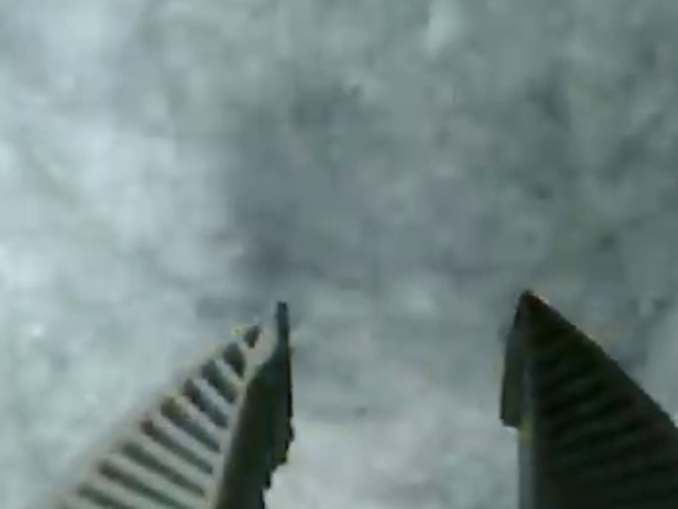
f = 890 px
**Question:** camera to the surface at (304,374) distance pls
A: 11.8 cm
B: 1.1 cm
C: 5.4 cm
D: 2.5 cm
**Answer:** A

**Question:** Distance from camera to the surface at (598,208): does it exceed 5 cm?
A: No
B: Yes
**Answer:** B

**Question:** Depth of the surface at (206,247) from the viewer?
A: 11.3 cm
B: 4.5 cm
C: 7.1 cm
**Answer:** A

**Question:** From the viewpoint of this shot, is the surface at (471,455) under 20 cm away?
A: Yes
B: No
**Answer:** A

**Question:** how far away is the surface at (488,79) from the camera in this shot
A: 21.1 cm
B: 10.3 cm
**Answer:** B

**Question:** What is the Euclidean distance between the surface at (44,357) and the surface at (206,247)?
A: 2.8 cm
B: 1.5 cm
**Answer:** A

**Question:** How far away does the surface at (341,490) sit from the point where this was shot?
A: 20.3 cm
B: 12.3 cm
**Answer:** B

